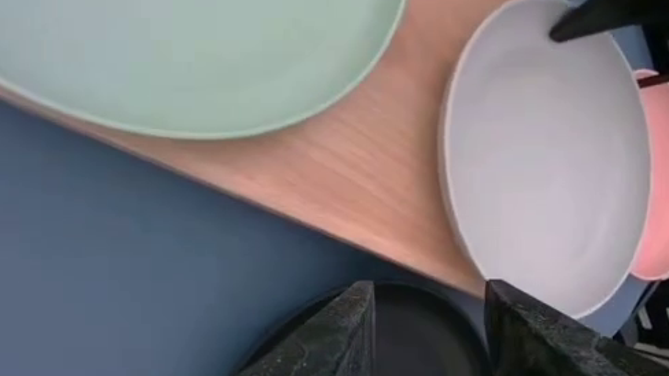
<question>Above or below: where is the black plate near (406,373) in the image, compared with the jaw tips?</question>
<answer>below</answer>
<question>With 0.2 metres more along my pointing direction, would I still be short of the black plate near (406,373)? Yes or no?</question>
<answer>no</answer>
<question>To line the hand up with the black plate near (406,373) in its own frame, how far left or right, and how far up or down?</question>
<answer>left: 0.004 metres; down: 0.137 metres</answer>
